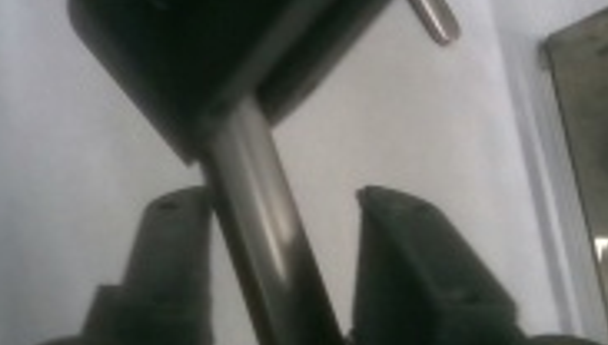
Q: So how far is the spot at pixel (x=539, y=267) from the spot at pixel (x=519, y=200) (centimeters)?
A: 2.2 cm
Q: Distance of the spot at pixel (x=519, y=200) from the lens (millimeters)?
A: 240 mm
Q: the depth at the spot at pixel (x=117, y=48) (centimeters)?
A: 7.9 cm
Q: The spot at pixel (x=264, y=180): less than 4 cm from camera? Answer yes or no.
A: no
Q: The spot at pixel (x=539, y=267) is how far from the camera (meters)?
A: 0.237 m
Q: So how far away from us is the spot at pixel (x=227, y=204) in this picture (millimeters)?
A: 83 mm
